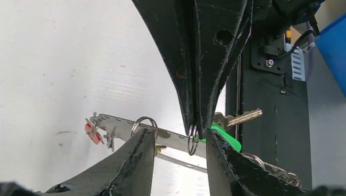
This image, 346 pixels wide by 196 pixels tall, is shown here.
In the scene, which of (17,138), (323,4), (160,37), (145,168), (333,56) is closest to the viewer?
(145,168)

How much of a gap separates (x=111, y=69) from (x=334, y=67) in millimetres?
409

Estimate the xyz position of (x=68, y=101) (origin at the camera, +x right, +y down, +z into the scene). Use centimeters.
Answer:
(-14.4, 0.5, 39.1)

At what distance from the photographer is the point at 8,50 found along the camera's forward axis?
0.393 metres

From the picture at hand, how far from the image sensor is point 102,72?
0.416 metres

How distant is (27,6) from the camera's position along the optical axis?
0.418 meters

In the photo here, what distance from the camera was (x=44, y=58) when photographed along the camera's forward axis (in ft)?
1.317

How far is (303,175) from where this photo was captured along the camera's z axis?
0.449 m

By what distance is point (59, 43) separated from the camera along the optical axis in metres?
0.414

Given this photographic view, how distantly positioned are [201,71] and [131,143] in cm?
5.3

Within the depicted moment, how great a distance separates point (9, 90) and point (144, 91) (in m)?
0.180

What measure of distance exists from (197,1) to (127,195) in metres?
0.077

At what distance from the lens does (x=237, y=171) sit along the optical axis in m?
0.087

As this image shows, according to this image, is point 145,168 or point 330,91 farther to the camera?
point 330,91

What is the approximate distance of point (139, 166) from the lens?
0.100m

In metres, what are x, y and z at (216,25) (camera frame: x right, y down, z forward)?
(0.019, -0.031, 0.122)

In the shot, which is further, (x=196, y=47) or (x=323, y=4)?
(x=323, y=4)

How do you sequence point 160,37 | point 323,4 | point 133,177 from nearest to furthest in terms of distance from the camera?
point 133,177
point 160,37
point 323,4

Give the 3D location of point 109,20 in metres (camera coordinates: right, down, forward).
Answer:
(-0.100, -0.121, 0.445)

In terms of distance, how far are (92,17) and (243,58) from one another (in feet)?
0.845

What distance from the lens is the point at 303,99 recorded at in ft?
1.618

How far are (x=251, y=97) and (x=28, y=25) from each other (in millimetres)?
360

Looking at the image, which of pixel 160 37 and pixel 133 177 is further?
pixel 160 37
